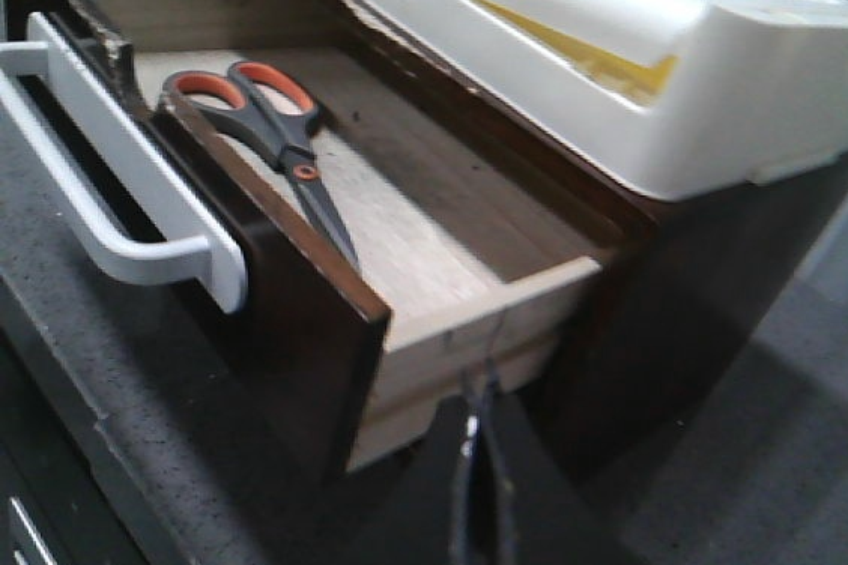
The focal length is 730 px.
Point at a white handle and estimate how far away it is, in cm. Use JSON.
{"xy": [199, 248], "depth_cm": 24.6}
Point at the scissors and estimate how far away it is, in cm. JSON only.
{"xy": [278, 135], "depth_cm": 37.8}
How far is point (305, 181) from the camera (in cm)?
35.6
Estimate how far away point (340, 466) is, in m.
0.24
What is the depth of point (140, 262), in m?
0.23
